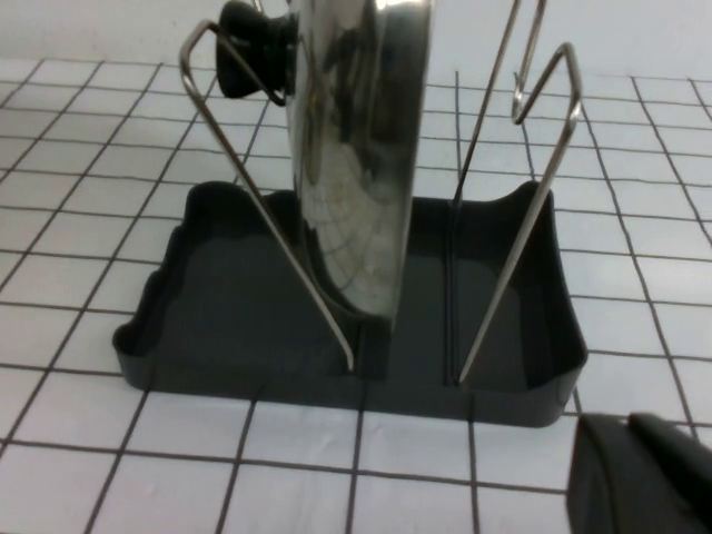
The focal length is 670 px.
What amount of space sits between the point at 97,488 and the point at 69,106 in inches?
13.00

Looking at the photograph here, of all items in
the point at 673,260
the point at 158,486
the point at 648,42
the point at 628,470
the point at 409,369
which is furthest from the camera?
the point at 648,42

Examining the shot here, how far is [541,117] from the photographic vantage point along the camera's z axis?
1.719ft

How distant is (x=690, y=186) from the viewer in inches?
18.17

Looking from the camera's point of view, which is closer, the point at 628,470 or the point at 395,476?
the point at 628,470

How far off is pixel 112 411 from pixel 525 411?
0.602ft

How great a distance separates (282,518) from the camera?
0.269 metres

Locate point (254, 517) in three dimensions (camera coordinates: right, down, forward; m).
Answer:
(-0.039, 0.094, 0.269)

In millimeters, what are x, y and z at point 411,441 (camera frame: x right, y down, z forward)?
(26, 71, 298)

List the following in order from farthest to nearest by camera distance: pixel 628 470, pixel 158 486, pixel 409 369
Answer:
pixel 409 369 → pixel 158 486 → pixel 628 470

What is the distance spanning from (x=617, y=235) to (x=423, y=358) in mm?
168

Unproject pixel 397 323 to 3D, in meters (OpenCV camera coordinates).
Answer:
(0.023, 0.022, 0.350)

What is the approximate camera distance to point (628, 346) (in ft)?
1.144

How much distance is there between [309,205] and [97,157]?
0.324 meters

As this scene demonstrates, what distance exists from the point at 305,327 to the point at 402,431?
0.252ft

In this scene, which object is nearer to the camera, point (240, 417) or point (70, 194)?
point (240, 417)

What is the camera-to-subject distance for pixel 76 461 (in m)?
0.284

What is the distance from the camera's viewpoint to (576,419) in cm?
31.3

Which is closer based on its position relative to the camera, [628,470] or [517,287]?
[628,470]

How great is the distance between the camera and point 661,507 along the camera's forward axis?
3.34 inches

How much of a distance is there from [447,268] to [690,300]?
0.134 m

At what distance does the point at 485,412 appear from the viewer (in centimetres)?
30.1

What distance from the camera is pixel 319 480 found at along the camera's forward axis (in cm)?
28.3
